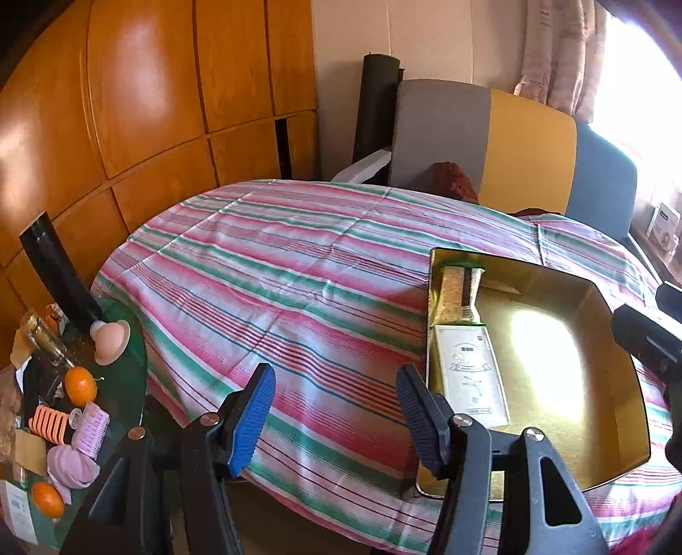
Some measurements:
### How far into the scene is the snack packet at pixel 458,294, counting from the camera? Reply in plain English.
The scene depth at the snack packet at pixel 458,294 is 0.267 m.

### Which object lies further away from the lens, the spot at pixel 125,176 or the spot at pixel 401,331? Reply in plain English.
From the camera's viewpoint, the farther of the spot at pixel 125,176 and the spot at pixel 401,331 is the spot at pixel 125,176.

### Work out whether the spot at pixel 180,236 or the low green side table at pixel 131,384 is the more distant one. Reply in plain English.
Of the spot at pixel 180,236 and the low green side table at pixel 131,384, the one farther from the camera is the spot at pixel 180,236.

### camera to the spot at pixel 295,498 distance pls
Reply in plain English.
Along the camera's viewing axis, the spot at pixel 295,498 is 0.164 m out.

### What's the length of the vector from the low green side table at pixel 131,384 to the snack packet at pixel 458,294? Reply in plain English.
The snack packet at pixel 458,294 lies at a distance from the low green side table at pixel 131,384 of about 0.401 m.

